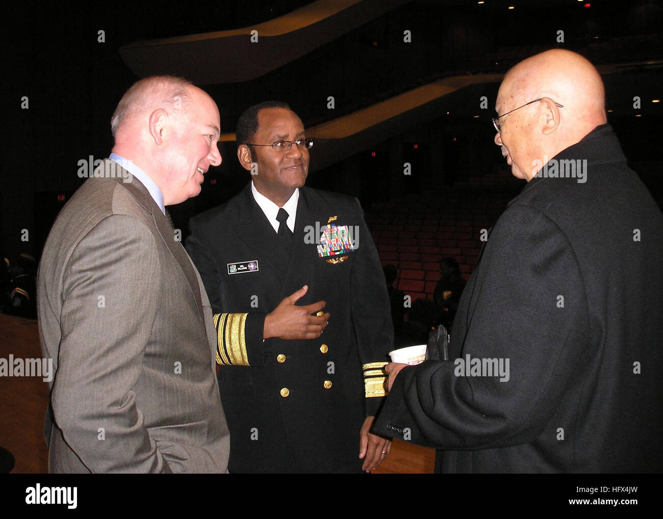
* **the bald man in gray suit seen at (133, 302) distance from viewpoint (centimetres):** 140.5
